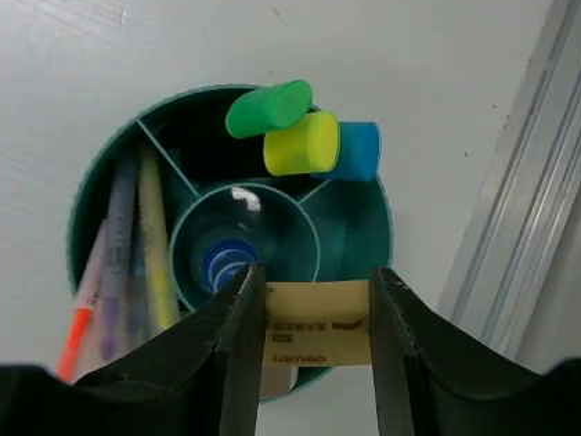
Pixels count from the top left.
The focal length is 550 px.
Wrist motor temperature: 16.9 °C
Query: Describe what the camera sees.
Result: A round teal container with divided sections sits on a pale surface, holding long thin sticks on one side and green, yellow and blue cylindrical ends on another. Dark gripper fingers hold a tan block with dark markings over the container's edge. A metal rail runs along the right side.
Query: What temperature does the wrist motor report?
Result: The wrist motor reports 16.9 °C.
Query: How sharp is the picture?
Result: Soft and somewhat blurry
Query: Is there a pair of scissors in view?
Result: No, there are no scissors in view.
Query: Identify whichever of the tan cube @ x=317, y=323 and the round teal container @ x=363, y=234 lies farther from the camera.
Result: the round teal container
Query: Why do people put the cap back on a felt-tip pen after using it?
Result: They put the cap back on so the ink doesn't dry out.
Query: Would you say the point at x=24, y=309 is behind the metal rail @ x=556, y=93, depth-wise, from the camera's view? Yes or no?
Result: no
